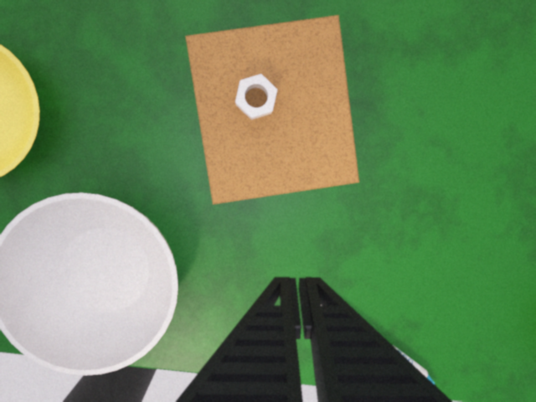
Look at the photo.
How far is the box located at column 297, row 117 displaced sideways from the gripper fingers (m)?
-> right: 0.008 m
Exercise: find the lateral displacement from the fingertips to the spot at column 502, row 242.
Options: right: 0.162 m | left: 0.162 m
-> right: 0.162 m
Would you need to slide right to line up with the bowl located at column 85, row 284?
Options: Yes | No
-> No
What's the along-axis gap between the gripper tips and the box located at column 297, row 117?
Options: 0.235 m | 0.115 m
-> 0.115 m
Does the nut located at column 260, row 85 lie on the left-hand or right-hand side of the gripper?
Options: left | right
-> left
